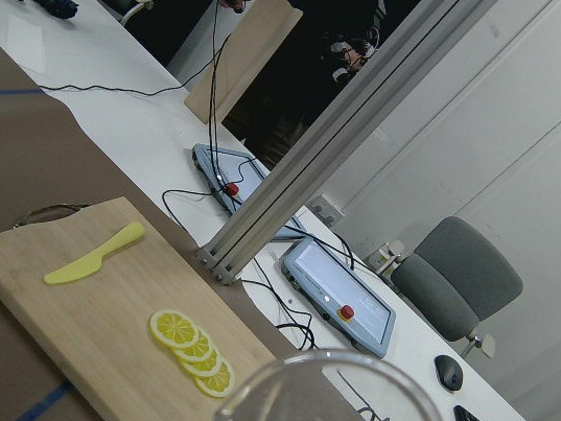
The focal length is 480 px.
Need to know the nearer one: the surface at [40, 319] or the surface at [412, 53].
=> the surface at [40, 319]
How far from the camera would you say the surface at [457, 372] is? Measure in metres.
=> about 1.21 m
Of the surface at [557, 215] and the surface at [219, 154], which sits deeper in the scene?
=> the surface at [557, 215]
Tell me which of the surface at [101, 173] and the surface at [552, 194] is more distant from the lens.
=> the surface at [552, 194]
Can you estimate how far the surface at [457, 372] is from the surface at [219, 154]? Measure in metres.
=> about 0.81 m
